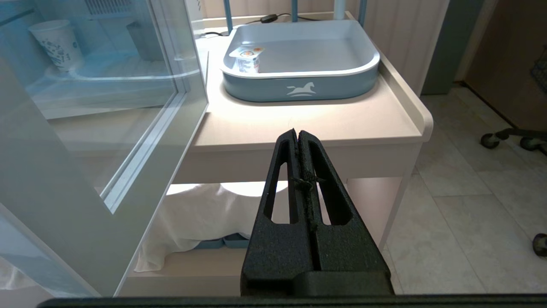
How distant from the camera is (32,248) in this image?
0.187m

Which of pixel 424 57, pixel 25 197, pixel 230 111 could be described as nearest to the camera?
pixel 25 197

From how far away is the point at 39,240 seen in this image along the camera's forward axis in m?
0.187

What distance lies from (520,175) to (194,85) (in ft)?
6.085

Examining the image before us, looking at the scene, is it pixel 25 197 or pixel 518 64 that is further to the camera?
pixel 518 64

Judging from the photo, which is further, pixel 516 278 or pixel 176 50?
pixel 516 278

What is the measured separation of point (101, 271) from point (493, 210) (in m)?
1.711

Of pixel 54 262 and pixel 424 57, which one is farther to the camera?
pixel 424 57

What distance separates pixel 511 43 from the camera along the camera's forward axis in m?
1.823

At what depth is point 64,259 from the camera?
0.674 ft

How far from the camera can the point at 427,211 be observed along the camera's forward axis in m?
1.394

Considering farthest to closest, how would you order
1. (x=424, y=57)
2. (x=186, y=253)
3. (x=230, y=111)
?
(x=424, y=57)
(x=186, y=253)
(x=230, y=111)

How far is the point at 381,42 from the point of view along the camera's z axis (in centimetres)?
103.5

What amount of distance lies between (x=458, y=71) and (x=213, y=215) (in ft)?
7.686

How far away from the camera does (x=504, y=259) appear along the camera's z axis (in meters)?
1.217

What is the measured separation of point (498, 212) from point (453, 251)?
0.372m

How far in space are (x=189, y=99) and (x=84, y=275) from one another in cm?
32.7

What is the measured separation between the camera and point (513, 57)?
1.820m

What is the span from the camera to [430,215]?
54.22 inches

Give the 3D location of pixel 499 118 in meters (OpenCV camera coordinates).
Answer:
(1.549, -0.250, 1.890)

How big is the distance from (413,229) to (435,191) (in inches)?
11.64

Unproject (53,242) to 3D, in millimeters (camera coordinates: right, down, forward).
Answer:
(-157, 62, 198)

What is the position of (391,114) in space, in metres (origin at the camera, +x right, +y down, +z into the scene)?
(0.215, -0.074, 0.507)
